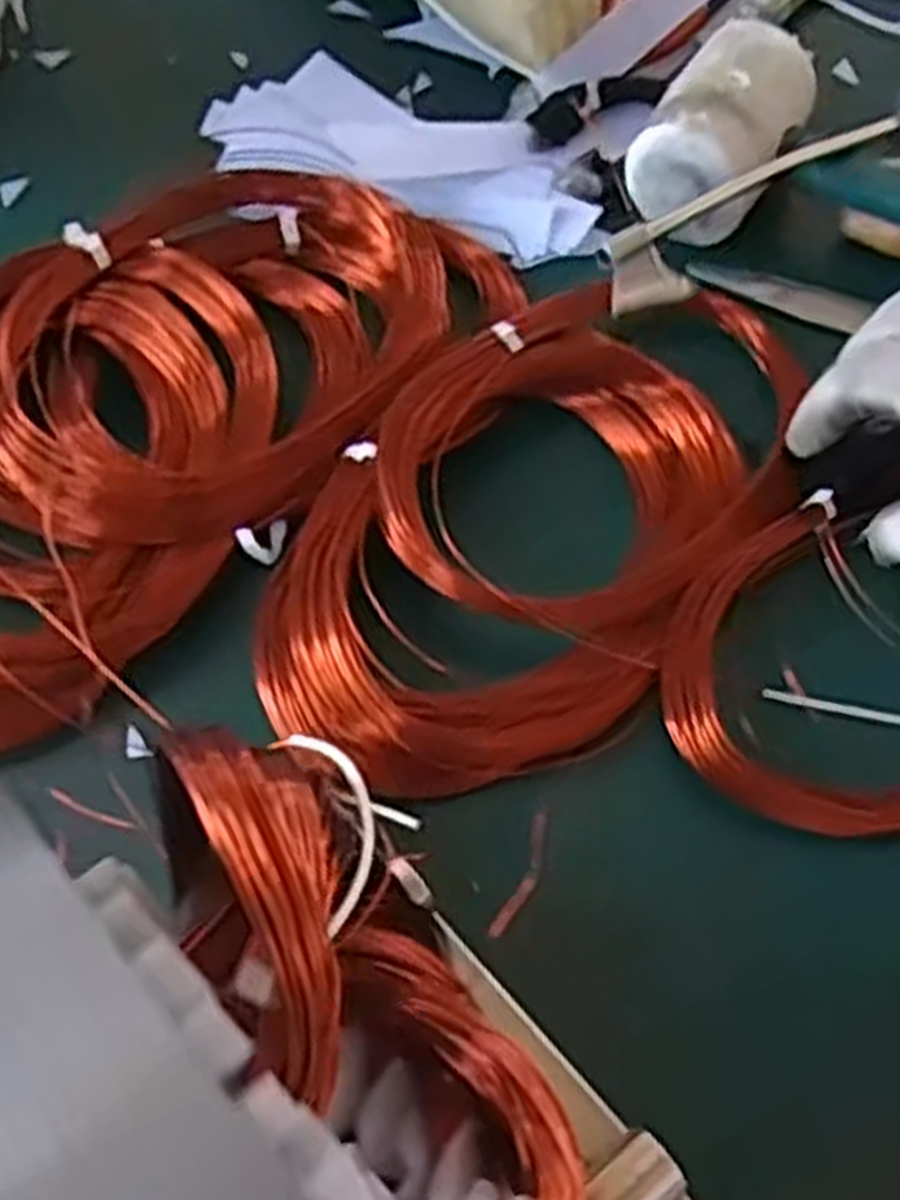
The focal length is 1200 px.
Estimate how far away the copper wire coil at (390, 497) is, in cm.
37.8
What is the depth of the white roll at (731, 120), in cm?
42.9
